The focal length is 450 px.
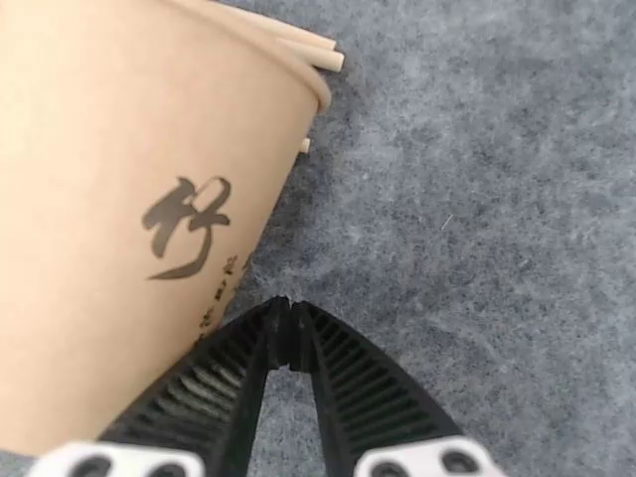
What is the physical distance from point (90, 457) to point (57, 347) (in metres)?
0.022

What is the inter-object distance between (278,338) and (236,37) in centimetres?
7.1

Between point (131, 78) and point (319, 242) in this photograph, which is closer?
point (131, 78)

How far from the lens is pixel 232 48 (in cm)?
8.1

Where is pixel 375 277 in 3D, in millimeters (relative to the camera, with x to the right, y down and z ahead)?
(15, 12, 139)

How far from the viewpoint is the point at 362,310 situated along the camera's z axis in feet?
0.452

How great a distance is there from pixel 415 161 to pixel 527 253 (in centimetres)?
4.5

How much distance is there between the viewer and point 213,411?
84mm

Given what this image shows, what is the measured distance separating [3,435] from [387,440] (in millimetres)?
71

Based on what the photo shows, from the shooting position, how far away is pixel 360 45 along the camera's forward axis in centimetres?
14.8

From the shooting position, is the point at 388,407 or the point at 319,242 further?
the point at 319,242

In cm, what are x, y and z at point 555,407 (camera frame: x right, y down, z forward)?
(6.8, 5.1, 13.5)

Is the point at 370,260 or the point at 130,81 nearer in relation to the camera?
the point at 130,81

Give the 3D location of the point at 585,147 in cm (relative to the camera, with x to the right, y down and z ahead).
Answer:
(8.3, -2.9, 14.4)

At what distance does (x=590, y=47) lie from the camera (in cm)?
14.8

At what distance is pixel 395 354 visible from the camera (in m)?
0.136

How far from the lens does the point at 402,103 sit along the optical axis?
146 millimetres

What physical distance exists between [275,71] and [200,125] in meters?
0.018

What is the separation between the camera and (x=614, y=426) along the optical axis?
0.134 metres

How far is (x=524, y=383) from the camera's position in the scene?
0.135 metres

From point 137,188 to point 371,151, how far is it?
8.2 cm
